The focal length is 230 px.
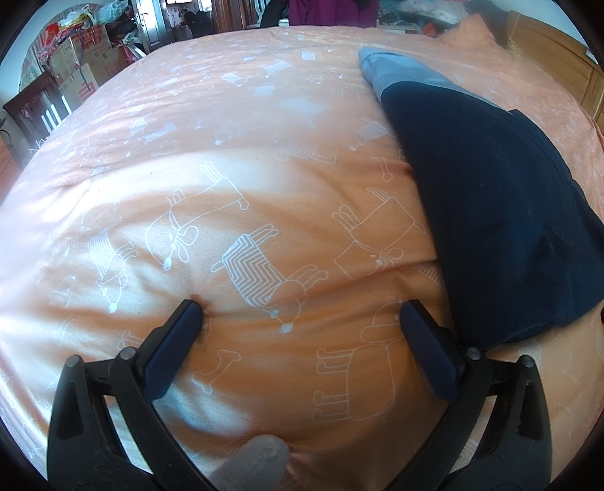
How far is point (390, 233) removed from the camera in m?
0.112

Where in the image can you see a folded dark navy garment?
(498, 211)

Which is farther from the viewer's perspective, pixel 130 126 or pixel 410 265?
pixel 130 126

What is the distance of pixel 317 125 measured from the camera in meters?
0.170

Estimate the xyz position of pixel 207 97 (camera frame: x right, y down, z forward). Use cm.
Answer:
(-10.4, -16.8, 21.8)

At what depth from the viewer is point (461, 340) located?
0.254ft

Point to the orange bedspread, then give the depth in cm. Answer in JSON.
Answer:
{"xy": [226, 159], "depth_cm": 13.1}

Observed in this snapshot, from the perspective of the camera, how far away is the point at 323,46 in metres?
0.338

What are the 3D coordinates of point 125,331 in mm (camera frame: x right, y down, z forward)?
(-87, 45, 87)

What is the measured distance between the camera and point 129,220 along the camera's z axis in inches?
4.51

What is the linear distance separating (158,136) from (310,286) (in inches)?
7.87

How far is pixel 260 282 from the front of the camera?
0.098 meters

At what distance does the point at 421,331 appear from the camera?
7.9 centimetres

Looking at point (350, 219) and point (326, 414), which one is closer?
point (326, 414)

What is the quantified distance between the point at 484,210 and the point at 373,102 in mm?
184

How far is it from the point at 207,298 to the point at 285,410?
0.059m

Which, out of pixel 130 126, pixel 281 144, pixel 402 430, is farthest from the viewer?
pixel 130 126

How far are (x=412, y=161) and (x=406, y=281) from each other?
0.081 m

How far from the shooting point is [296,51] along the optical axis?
31.6 cm
